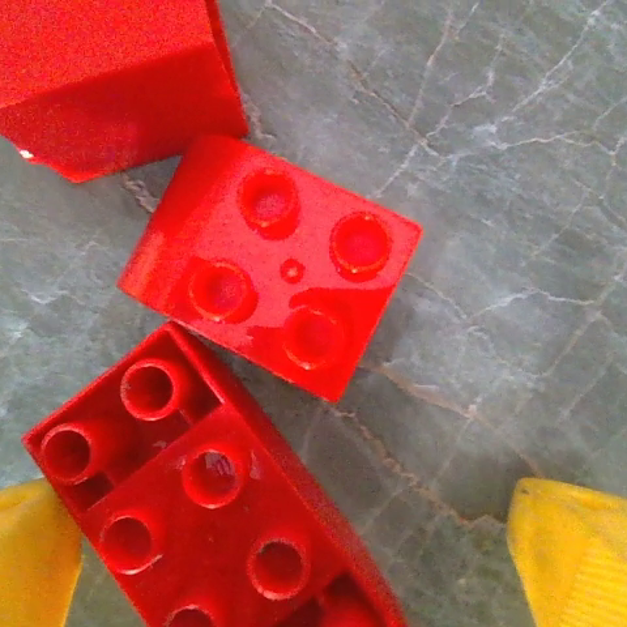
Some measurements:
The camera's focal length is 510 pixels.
Could you work out how the square brick at pixel column 273, row 268 must move to reach the long red brick at pixel column 214, row 510, in terms of the camera's left/right, up/down and forward/back?

left: 0.3 in, down: 1.5 in, back: 0.1 in

is a 3 in opening between the fingers too small for the square brick at pixel column 273, row 268? Return a boolean.

false

